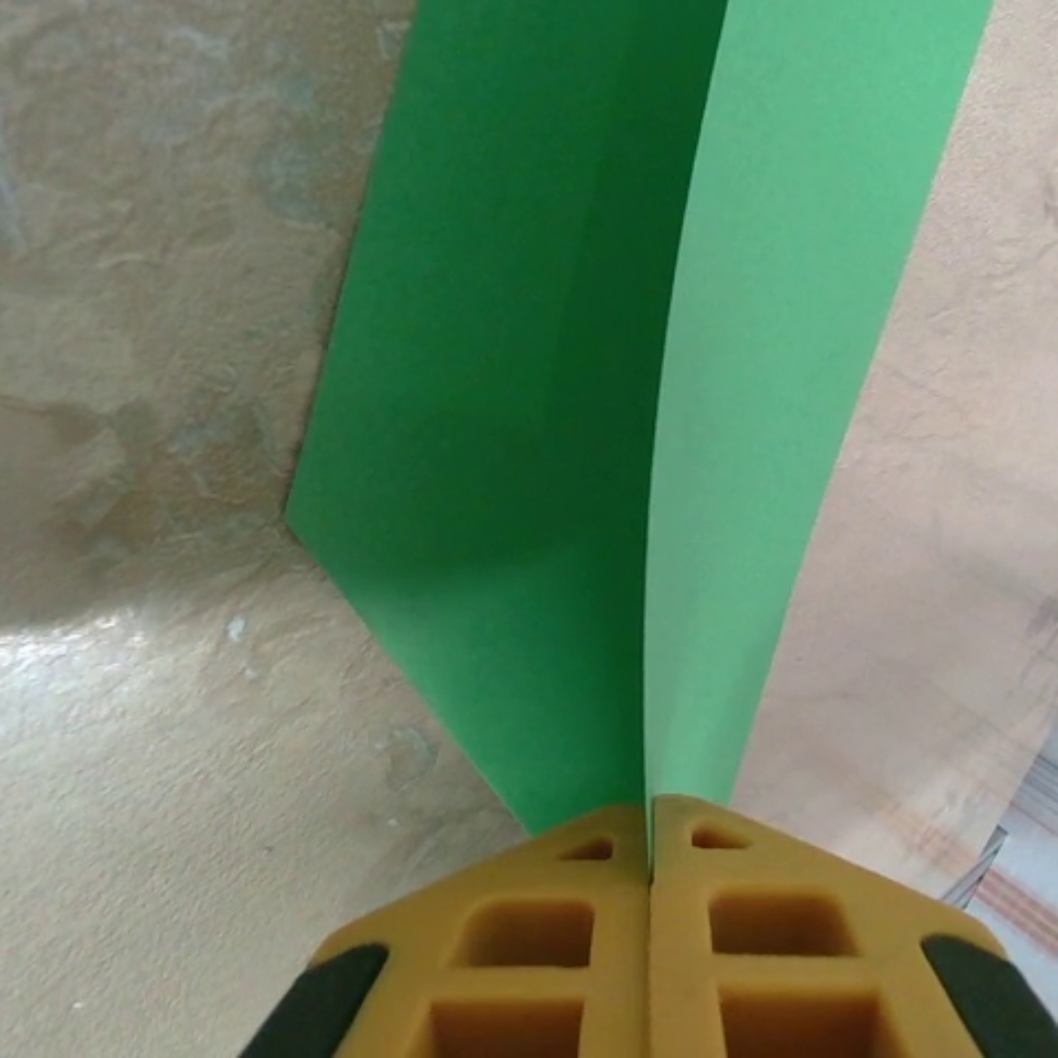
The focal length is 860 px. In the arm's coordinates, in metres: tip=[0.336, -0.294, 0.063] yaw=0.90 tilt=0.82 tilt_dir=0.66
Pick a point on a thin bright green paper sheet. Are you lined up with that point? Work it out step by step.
Thin bright green paper sheet: at (488, 439)
Where the gripper would land if lowered vertically: (578, 779)
Gap right in the picture ≈ 0.003 m
Gap up in the picture ≈ 0.038 m
Picture right, in the arm's axes = (cos(yaw), sin(yaw)) = (cos(0.90), sin(0.90)) = (0.622, 0.783)
Picture up, in the arm's axes = (-sin(yaw), cos(yaw)) = (-0.783, 0.622)
Move = gap right × picture right + gap up × picture up = 0.003 × (0.622, 0.783) + 0.038 × (-0.783, 0.622) = (-0.028, 0.026) m
Goal = tip + move = (0.336, -0.294) + (-0.028, 0.026) = (0.308, -0.268) m
Length of the move = √((-0.028)² + 0.026²) = 0.038 m
Lined up (within 0.02 m)? 0.038 ≥ 0.02, so no
